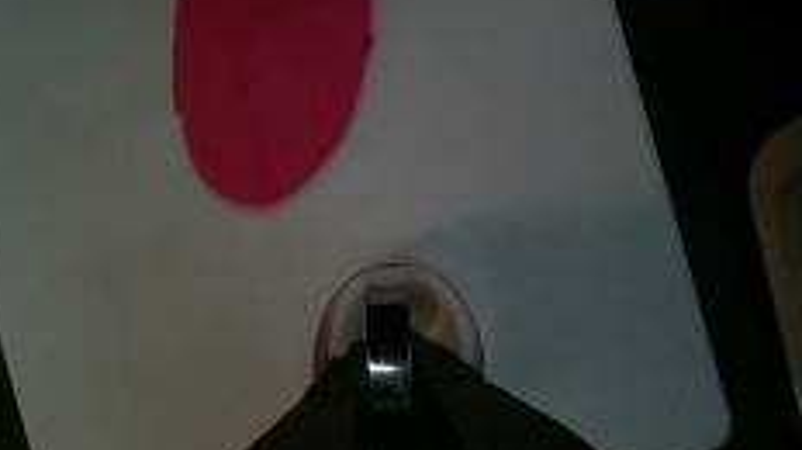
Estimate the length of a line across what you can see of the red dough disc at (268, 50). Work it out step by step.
Actual size ≈ 7.8 cm
Opposite edges: (174, 50), (368, 50)
Apparent size = 368 - 174 = 194 px
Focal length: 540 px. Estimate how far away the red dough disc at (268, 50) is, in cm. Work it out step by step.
Distance from the camera = focal length × actual size / apparent size = 540 × 7.8 / 194 = 21.7 cm
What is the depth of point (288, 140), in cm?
21.3
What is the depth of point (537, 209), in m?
0.21
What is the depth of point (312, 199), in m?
0.22
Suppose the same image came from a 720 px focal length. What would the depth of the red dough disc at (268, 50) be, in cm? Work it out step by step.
Distance from the camera = focal length × actual size / apparent size = 720 × 7.8 / 194 = 28.9 cm
